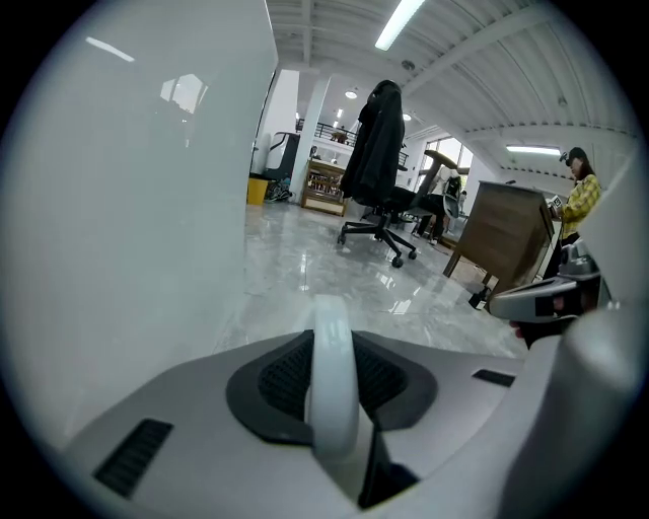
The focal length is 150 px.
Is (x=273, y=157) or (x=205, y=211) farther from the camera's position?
(x=273, y=157)

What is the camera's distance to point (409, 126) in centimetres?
592.6

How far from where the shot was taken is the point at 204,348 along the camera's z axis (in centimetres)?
19.1

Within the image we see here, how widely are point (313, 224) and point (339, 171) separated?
1.448m

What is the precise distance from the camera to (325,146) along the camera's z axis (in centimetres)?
686.7

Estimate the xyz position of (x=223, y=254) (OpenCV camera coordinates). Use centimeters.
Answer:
(-18.0, -0.6, 24.3)

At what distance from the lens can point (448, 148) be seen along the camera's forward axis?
15.279ft

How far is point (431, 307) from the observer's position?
0.539 m

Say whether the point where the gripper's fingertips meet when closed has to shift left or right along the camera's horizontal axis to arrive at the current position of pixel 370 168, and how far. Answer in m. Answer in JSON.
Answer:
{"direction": "right", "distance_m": 0.212}

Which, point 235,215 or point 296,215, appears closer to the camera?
point 235,215

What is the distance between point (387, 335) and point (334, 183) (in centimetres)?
232.2

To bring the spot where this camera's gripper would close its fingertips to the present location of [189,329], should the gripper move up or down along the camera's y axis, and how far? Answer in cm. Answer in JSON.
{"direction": "down", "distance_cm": 4.4}

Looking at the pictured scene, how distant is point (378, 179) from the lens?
705mm

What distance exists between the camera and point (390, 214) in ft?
3.488

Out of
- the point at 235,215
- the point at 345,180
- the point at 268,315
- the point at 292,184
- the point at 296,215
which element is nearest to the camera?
the point at 235,215

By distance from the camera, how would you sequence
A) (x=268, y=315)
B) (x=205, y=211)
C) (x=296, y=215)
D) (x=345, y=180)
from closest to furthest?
(x=205, y=211) < (x=268, y=315) < (x=345, y=180) < (x=296, y=215)

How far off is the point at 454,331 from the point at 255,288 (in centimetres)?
69.1

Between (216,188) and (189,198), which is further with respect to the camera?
(216,188)

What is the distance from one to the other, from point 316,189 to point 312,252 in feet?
6.095

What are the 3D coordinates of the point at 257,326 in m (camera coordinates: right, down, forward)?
(-0.149, 0.151, 0.304)

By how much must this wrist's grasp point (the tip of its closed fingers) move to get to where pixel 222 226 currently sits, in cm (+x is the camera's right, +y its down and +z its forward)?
(-17.4, -10.5, 10.9)

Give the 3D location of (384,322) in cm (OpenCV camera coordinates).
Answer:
(17.5, 18.9, 41.3)

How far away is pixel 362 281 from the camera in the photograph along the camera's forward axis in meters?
0.609

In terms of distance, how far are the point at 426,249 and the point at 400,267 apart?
1.204 m

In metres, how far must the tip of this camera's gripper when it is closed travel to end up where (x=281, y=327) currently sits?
0.257

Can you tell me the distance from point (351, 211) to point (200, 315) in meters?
2.572

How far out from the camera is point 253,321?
312 mm
